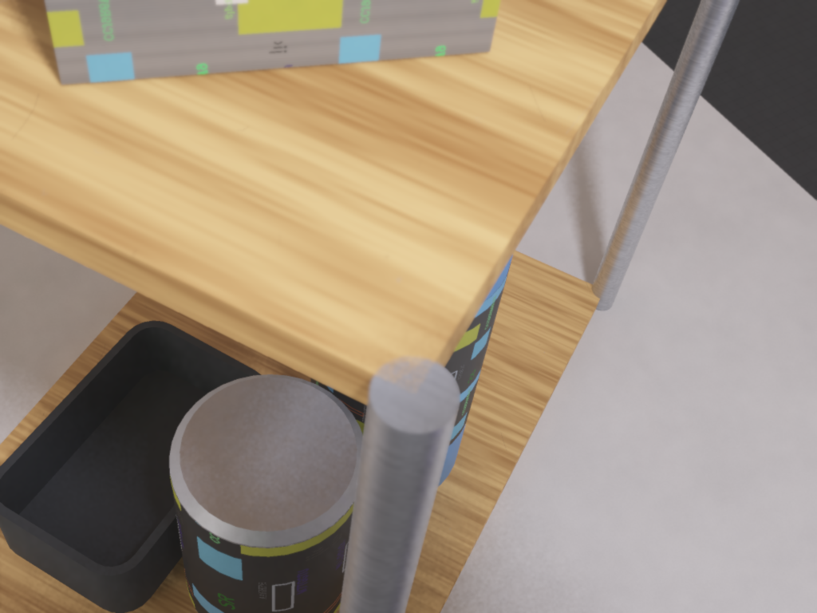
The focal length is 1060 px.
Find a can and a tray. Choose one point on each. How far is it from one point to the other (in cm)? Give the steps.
Can: at (266, 496), depth ≈ 38.7 cm
Tray: at (111, 468), depth ≈ 50.5 cm
Gap in the image plane ≈ 9.0 cm
Depth gap = 50.5 − 38.7 = 11.8 cm
Total distance = √(gap in the image plane² + depth gap²) = √(9.0² + 11.8²) = 14.8 cm
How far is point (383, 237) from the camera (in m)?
0.195
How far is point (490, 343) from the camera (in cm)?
57.7
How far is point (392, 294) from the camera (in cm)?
18.7
